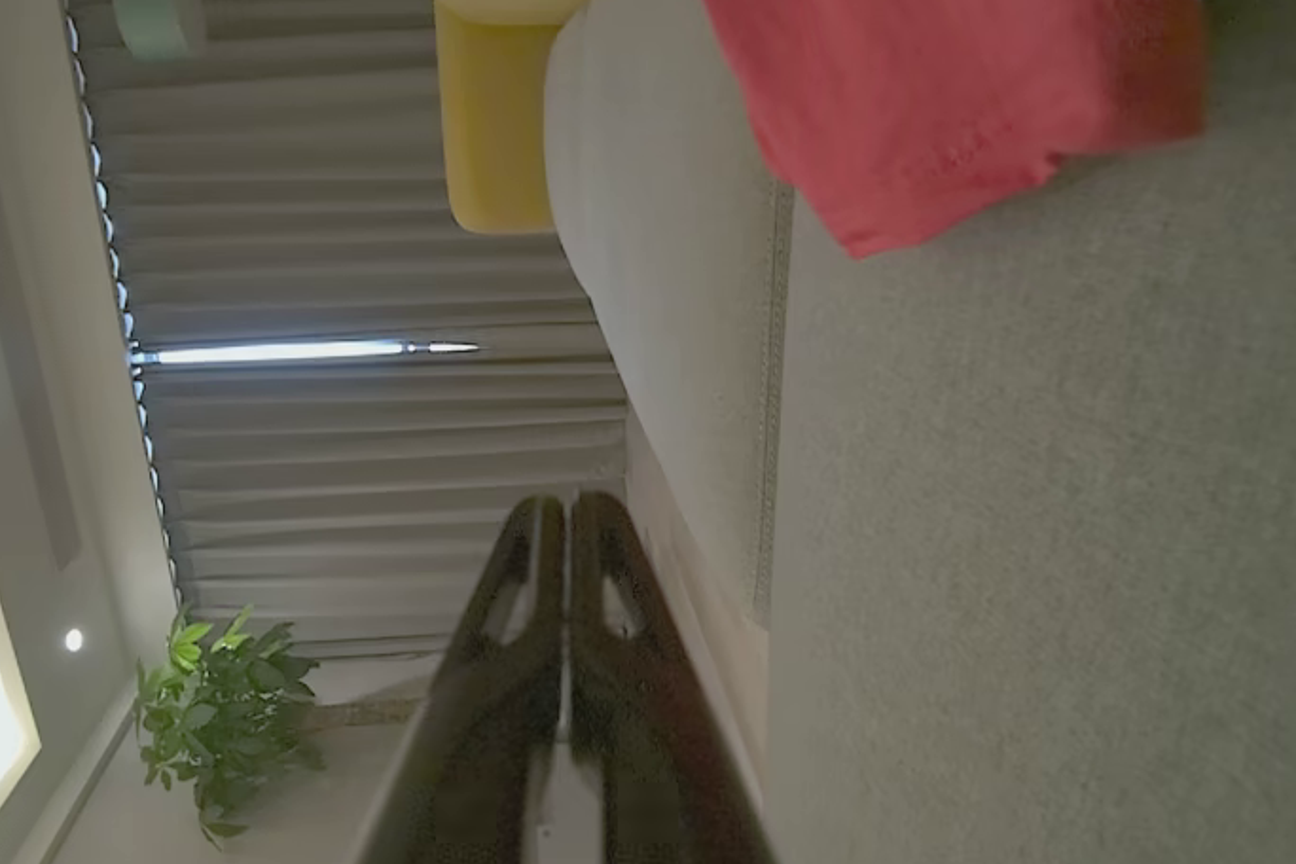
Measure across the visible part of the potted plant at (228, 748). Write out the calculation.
Actual size ≈ 72.5 cm
Endpoints: (219, 634), (235, 834)
Size in pixels = √((235 − 219)² + (834 − 634)²) = 201 px
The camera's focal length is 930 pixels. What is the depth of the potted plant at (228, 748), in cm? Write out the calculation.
Depth = focal length × actual size / size in pixels = 930 × 72.5 / 201 = 335.4 cm
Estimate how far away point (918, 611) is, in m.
0.250
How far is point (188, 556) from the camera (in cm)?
408.6
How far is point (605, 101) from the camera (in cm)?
111.2
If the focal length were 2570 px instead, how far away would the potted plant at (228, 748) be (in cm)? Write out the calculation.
Depth = focal length × actual size / size in pixels = 2570 × 72.5 / 201 = 927.0 cm
